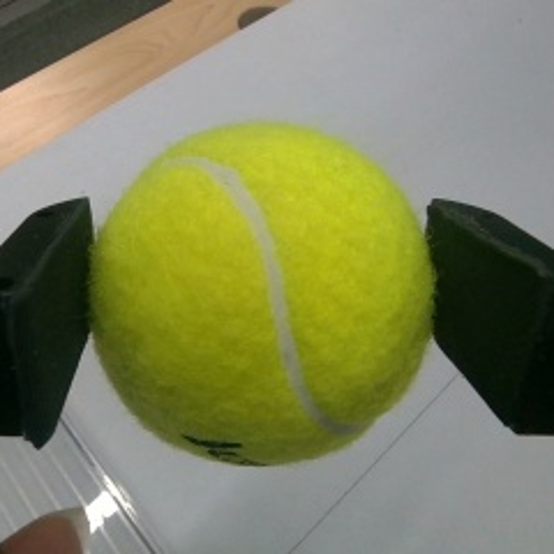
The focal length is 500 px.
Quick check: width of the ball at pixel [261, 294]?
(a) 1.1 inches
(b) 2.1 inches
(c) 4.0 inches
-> (b)
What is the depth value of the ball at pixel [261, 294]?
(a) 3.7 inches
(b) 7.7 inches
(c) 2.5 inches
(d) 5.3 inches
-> (c)
